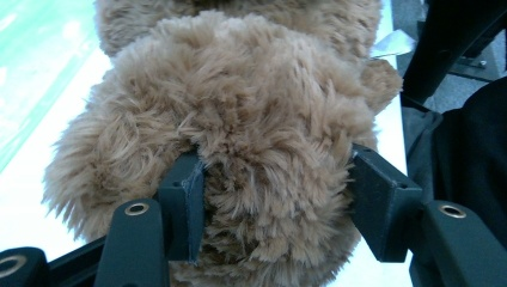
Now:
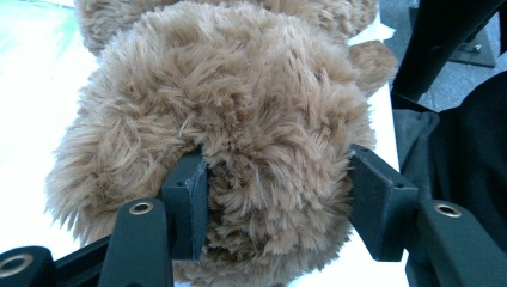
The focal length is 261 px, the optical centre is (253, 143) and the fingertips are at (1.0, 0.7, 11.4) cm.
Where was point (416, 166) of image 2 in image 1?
[420, 158]
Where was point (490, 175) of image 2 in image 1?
[490, 164]
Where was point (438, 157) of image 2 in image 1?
[440, 150]
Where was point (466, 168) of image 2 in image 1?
[468, 158]
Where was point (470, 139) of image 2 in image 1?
[472, 132]
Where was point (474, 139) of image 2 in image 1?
[477, 131]
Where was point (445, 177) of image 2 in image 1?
[447, 168]
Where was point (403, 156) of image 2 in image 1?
[408, 147]
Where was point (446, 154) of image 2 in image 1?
[448, 147]
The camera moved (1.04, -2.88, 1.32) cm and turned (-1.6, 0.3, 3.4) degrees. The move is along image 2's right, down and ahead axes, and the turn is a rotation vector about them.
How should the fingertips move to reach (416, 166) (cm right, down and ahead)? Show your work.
In image 1: (420, 158)
Lens distortion: small
Without the rotation = (420, 158) rotated by (1.6, -0.3, -3.4) degrees = (418, 141)
Shift in y = 141 - 166 = -25 px
Pixels from centre = 141 - 143 = -2 px
Depth = (focal length * move down - pixels from centre * move ahead) / shift = (261 * (-2.88) - (-2) * 1.32) / (-25) = (-751.68 - (-2.64)) / (-25) = -749.04 / (-25) = 30.0 cm
Right of the camera ≈ 19.0 cm
Down from the camera ≈ 2.7 cm
Offset = (right, down, depth) - fingertips = (19.0, 2.7, 30.0) - (1.0, 0.7, 11.4) = (18.0, 2.0, 18.6) cm
Between the fingers? no
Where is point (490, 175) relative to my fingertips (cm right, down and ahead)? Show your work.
In image 1: (490, 164)
Lens distortion: small
Without the rotation = (490, 164) rotated by (1.6, -0.3, -3.4) degrees = (488, 143)
Shift in y = 143 - 175 = -32 px
Pixels from centre = 143 - 143 = 0 px
Depth = (focal length * move down - pixels from centre * move ahead) / shift = (261 * (-2.88) - 0 * 1.32) / (-32) = (-751.68 - 0) / (-32) = -751.68 / (-32) = 23.5 cm
Right of the camera ≈ 21.6 cm
Down from the camera ≈ 2.9 cm
Offset = (right, down, depth) - fingertips = (21.6, 2.9, 23.5) - (1.0, 0.7, 11.4) = (20.6, 2.2, 12.1) cm
Between the fingers? no
